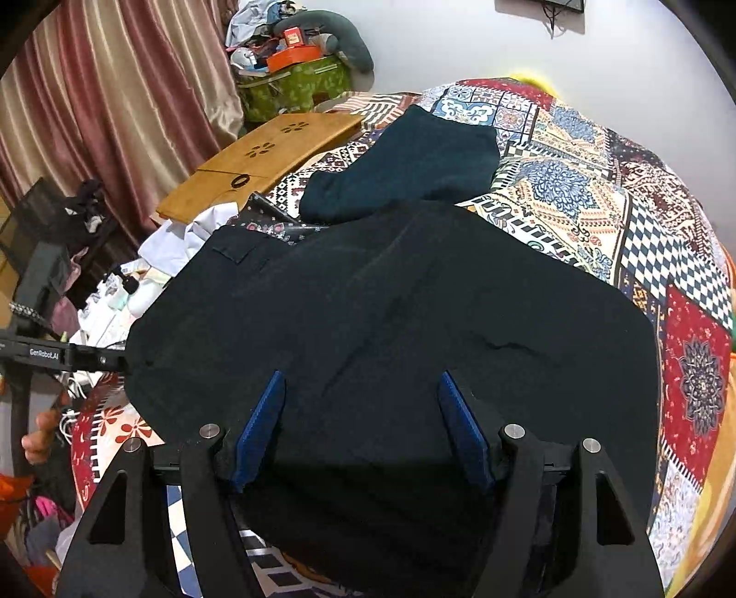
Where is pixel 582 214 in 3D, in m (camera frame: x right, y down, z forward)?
(0.243, -0.099, 0.228)

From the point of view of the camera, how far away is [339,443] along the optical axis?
111 mm

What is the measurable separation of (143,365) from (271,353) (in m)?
0.112

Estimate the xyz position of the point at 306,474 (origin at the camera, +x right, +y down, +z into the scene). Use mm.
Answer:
(-23, 71, 104)

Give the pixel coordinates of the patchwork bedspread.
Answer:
(598,207)

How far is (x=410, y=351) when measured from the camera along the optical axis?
0.451 ft

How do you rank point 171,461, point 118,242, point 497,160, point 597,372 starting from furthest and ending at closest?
1. point 118,242
2. point 497,160
3. point 597,372
4. point 171,461

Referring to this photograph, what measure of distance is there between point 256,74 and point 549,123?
1.396 m

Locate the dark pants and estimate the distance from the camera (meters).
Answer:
[391,322], 0.148 meters

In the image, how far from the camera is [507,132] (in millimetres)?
424

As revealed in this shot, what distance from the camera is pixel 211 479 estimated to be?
5.3 centimetres

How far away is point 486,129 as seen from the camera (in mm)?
401

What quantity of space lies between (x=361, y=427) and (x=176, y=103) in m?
1.713

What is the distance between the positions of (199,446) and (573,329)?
178 millimetres

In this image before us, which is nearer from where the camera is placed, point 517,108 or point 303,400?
point 303,400

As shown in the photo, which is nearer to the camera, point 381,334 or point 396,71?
point 381,334

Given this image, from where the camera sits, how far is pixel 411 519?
8.6 cm

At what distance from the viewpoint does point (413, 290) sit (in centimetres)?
15.8

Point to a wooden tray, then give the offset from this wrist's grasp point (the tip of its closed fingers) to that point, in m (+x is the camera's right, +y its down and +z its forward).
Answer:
[258,161], offset (-0.230, -0.361, 0.426)

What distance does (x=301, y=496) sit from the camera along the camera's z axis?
0.098 meters
